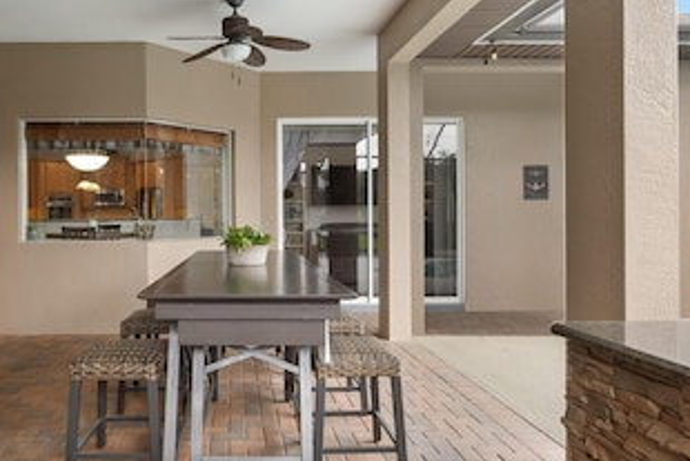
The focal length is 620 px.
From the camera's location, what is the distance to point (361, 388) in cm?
339

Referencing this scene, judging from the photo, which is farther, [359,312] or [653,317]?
[359,312]

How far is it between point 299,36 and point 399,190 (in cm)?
171

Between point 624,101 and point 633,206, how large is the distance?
36 cm

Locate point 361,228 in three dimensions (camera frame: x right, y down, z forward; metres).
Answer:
(0.15, -0.02, 7.41)

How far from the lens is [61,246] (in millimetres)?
5544

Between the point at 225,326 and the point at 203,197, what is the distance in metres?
4.15

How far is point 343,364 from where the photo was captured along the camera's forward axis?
265 cm

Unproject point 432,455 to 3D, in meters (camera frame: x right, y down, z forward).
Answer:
(0.39, 1.07, 3.05)

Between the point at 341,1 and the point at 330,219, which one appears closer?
the point at 341,1

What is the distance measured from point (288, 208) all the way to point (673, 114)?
5.16 metres

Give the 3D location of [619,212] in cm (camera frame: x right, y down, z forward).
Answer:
(94, -6, 234)

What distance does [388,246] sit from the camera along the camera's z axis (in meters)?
5.58

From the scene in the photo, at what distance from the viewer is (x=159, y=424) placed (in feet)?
8.36

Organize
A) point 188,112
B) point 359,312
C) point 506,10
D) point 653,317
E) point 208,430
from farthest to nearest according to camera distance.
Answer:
1. point 359,312
2. point 188,112
3. point 506,10
4. point 208,430
5. point 653,317

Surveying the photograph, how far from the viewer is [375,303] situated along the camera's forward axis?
7.34 metres

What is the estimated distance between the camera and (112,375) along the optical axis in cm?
245

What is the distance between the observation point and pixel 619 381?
1359 millimetres

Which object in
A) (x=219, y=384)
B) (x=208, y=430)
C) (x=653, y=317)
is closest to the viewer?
(x=653, y=317)

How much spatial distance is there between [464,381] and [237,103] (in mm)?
3859

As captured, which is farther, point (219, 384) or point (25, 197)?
point (25, 197)

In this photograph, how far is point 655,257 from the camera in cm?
232

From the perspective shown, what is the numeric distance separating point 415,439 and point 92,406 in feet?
6.32
